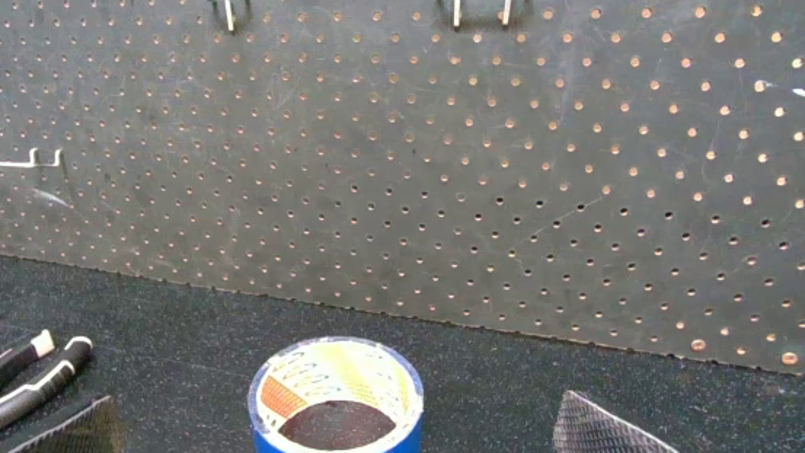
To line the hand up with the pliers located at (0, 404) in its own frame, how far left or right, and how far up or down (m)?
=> Left 0.217 metres, down 0.152 metres
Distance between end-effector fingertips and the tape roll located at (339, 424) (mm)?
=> 214 millimetres
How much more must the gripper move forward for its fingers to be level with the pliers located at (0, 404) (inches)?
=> 5.6 inches
